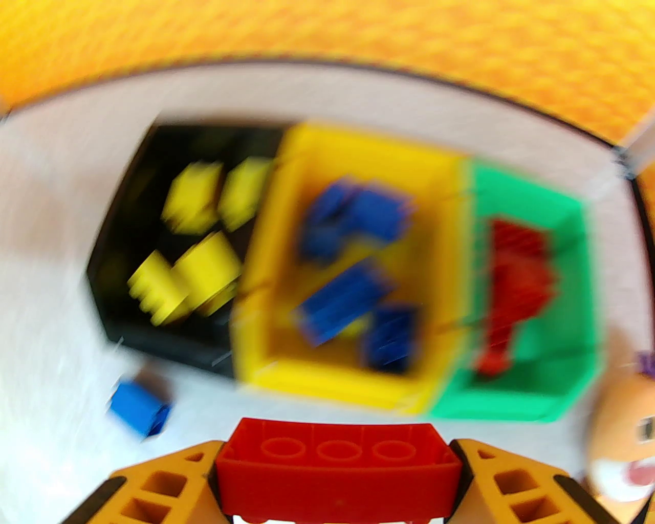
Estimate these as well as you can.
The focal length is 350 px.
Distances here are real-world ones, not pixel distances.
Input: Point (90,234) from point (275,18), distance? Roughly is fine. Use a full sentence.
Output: The real-world distance between point (90,234) and point (275,18) is approximately 31 centimeters.
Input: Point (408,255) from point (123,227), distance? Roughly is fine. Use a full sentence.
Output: The real-world distance between point (408,255) and point (123,227) is approximately 22 centimeters.
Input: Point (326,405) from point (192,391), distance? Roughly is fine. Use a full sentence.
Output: The real-world distance between point (326,405) and point (192,391) is approximately 10 centimeters.
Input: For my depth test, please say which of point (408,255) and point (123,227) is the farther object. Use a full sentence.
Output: Comparing point (408,255) with point (123,227), the object at greater depth is point (408,255).
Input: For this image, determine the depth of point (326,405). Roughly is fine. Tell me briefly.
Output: The camera depth at point (326,405) is 24 centimeters.
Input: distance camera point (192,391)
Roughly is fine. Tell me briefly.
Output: The camera sees point (192,391) at a depth of 24 centimeters.
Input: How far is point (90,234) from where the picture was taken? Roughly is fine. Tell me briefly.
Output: The range from the camera to point (90,234) is 28 centimeters.
